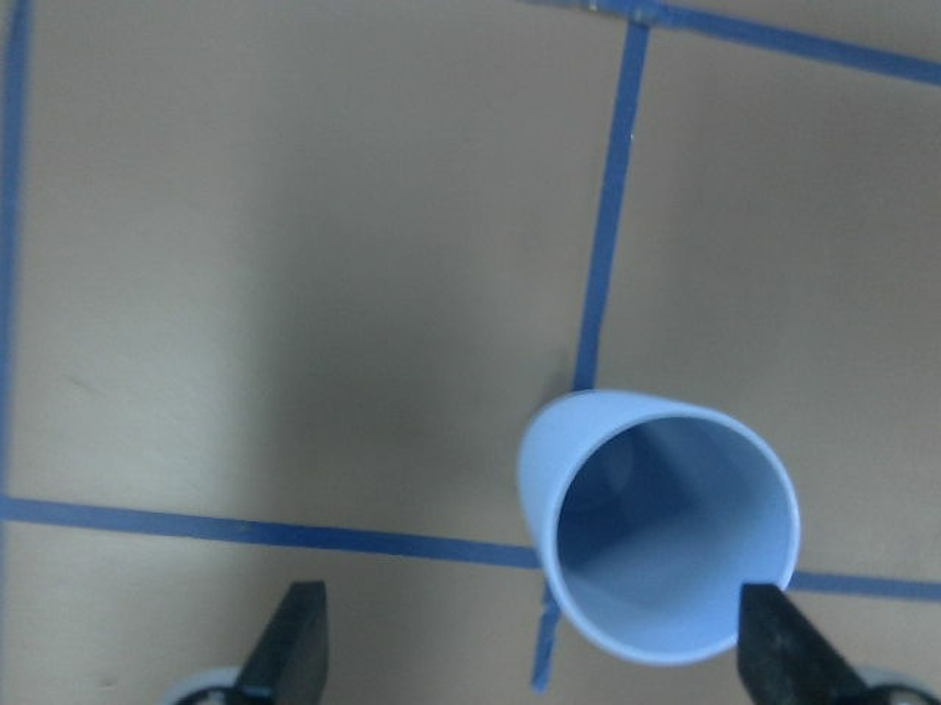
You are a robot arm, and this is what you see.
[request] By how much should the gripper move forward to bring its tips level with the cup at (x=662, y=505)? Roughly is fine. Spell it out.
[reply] one hundred twenty-three millimetres
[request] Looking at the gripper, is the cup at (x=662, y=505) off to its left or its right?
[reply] right
